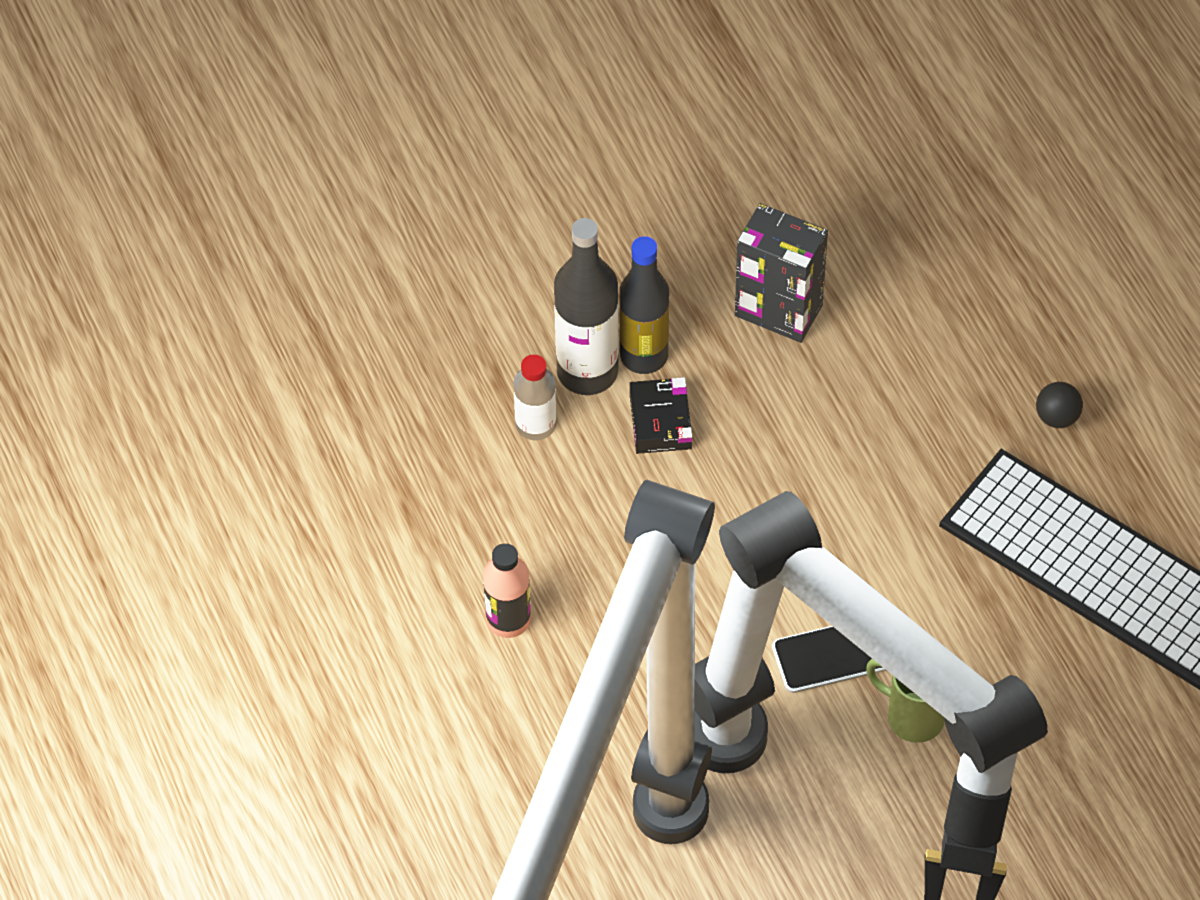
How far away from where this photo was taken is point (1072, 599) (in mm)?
4721

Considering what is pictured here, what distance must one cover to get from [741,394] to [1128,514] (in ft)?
1.612

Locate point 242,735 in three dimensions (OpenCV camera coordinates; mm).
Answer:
(-415, 331, 4650)

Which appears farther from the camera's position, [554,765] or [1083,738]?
[1083,738]

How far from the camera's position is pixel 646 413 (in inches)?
190.59

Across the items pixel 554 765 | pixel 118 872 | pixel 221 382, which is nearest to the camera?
pixel 554 765

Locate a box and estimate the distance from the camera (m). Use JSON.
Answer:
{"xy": [780, 272], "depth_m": 4.824}

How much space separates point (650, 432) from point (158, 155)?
760mm

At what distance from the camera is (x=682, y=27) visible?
5188 mm

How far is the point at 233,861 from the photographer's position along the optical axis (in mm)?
4566

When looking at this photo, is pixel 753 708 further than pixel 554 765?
Yes

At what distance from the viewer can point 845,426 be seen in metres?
4.866

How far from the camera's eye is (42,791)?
4.614 m

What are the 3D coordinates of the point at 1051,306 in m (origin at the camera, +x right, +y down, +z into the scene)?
(0.558, -0.177, 4.956)

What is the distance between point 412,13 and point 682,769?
1.234 meters

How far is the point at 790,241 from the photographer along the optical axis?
15.782 ft

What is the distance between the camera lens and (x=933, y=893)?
426.1 centimetres

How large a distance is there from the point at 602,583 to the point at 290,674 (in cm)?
38.5
